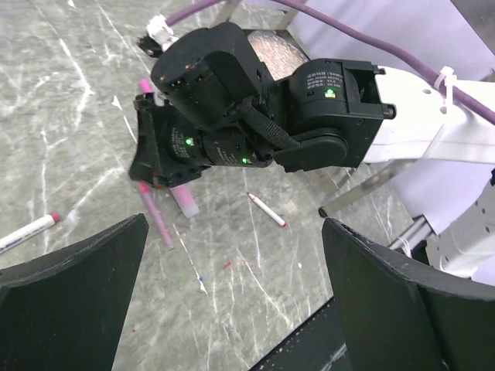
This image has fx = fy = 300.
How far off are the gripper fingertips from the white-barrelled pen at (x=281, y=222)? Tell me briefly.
Looks like 372 mm.
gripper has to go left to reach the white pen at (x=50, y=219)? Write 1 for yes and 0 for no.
1
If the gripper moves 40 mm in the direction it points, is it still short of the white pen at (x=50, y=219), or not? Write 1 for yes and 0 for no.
1
